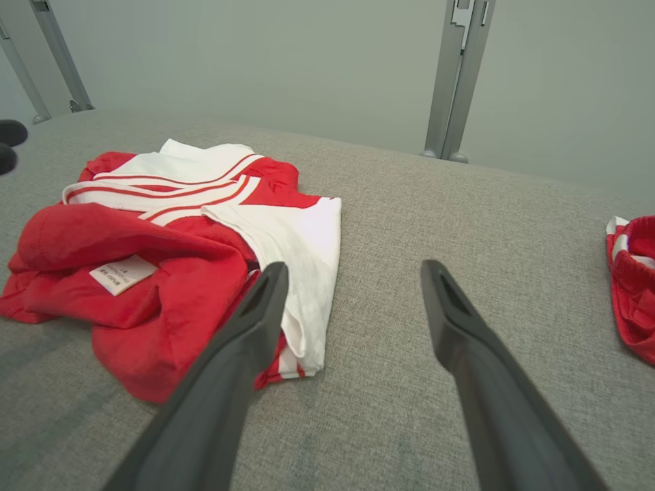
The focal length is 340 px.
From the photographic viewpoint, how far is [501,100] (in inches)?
21.23

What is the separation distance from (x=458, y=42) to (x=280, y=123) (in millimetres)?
372

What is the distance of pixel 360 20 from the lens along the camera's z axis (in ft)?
1.771

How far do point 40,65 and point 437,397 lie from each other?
106.2cm

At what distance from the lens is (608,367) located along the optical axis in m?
0.178

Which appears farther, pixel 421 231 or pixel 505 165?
pixel 505 165

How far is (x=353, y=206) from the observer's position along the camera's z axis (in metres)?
0.293

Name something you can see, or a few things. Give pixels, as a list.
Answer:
- garment (179, 226)

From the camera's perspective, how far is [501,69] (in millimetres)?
512

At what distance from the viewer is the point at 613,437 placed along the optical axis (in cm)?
15.4

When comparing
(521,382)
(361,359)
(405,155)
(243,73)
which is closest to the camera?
(521,382)

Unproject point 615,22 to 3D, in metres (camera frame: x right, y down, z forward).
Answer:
(0.393, -0.305, 0.421)

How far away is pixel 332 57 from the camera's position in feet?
1.943

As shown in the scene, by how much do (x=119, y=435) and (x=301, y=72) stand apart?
62.4 cm

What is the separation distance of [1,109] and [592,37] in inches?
43.58

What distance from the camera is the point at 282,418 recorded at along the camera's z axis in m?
0.168

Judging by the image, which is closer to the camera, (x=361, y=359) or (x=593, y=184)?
(x=361, y=359)

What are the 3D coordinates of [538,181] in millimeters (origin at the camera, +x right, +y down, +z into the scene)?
(221, -68, 339)
